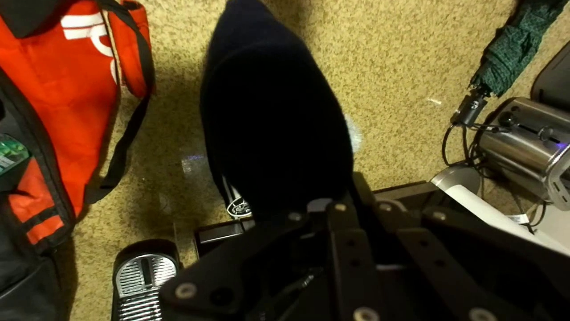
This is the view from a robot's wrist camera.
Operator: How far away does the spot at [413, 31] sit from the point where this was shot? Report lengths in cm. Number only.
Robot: 54.3
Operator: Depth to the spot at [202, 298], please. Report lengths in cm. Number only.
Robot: 8.3
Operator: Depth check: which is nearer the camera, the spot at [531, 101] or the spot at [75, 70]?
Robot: spot at [75, 70]
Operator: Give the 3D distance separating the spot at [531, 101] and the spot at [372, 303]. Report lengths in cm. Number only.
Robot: 80.1
